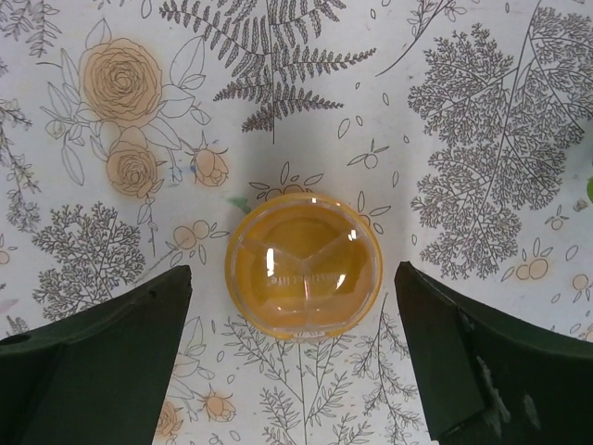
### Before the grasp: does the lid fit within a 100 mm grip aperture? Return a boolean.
True

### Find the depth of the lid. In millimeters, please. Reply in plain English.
183 mm.

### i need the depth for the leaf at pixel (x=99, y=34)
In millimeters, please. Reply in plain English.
About 167 mm.

